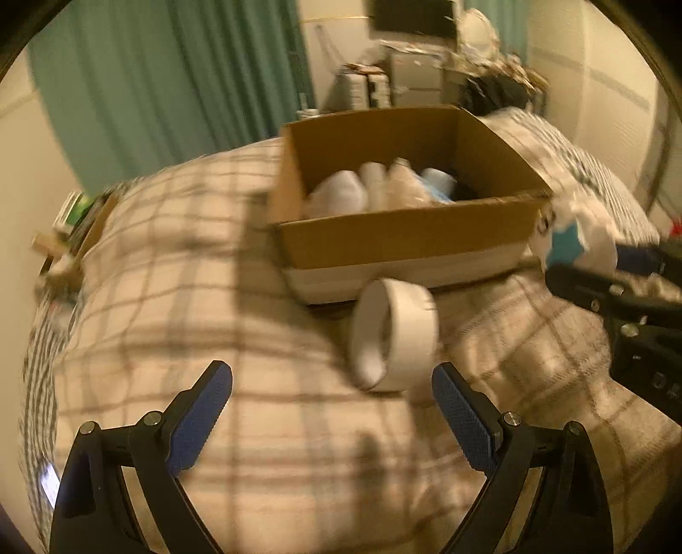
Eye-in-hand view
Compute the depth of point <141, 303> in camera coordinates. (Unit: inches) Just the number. 7.5
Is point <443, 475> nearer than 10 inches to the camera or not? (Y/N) Y
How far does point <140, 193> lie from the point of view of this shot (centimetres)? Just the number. 28.5
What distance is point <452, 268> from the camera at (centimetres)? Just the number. 19.9
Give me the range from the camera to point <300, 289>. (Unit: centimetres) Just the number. 21.2
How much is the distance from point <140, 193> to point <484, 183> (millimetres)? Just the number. 447
